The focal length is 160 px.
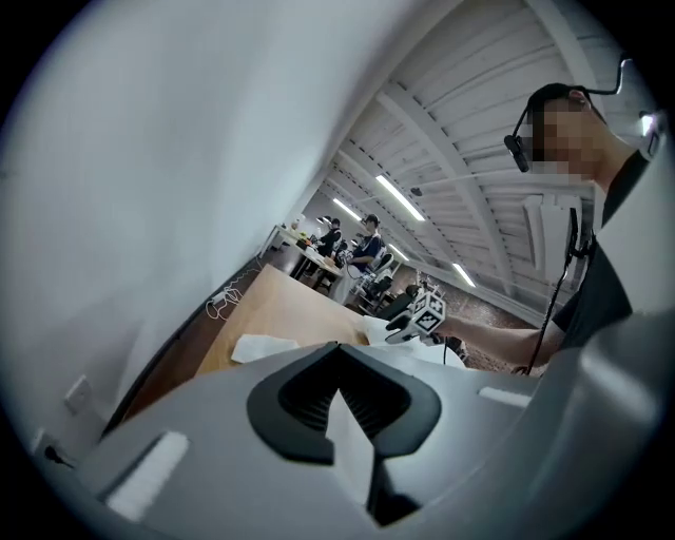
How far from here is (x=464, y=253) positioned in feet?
12.218

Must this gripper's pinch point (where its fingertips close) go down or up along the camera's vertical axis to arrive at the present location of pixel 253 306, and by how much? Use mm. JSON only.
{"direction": "down", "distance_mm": 48}

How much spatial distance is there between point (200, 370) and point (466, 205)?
2932 millimetres

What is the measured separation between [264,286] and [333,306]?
36.6cm

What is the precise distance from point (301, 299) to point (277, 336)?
0.890ft

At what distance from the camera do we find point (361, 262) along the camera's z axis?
7.347ft

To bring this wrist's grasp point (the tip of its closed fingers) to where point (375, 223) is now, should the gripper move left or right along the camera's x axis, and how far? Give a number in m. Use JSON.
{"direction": "right", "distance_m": 0.581}

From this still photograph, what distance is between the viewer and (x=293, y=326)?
0.421m

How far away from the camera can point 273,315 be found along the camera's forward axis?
40.7 cm

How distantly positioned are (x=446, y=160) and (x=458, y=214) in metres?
1.629

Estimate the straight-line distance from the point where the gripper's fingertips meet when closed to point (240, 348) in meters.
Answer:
0.245

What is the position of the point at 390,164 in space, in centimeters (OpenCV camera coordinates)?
(106.6, -202.8, 270.0)

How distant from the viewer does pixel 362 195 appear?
460.3cm

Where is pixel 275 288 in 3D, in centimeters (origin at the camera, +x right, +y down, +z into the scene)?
(-21.9, 7.5, 55.8)

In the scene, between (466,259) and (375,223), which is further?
(466,259)

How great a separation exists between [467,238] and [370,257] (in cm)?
277.2

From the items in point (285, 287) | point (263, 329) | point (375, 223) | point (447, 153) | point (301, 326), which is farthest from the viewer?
point (375, 223)

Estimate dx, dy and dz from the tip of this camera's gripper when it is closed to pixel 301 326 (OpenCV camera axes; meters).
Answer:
(-0.110, 0.118, 0.334)

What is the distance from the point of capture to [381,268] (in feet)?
7.687

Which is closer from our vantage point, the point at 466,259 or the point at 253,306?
the point at 253,306

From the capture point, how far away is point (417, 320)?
1.271 ft

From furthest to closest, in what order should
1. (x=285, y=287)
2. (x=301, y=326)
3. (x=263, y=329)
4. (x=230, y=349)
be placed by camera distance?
(x=285, y=287), (x=301, y=326), (x=263, y=329), (x=230, y=349)

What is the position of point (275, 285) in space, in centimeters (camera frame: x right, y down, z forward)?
(-22.8, 6.6, 58.1)

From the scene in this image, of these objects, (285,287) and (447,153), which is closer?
(285,287)

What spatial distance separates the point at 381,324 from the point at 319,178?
14.114 feet

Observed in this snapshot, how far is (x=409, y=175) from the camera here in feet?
8.702

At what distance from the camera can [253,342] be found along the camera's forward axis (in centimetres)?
27.5
